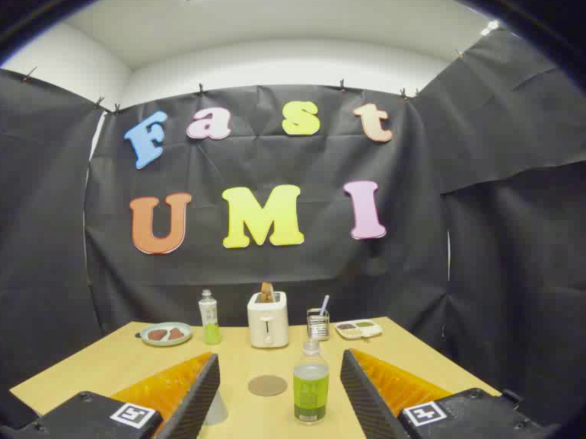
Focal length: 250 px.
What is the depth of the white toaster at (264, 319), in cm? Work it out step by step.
True size: about 12.0 cm
Edge pixels: (248, 321), (287, 318)
Size in the image = sqrt((287 - 248)^2 + (321 - 318)^2) = 39 px
Distance from the camera = focal length * true size / size in the image = 250 * 12.0 / 39 = 76.9 cm
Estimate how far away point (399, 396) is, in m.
0.085
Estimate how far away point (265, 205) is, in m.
1.046
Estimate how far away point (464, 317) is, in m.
0.881
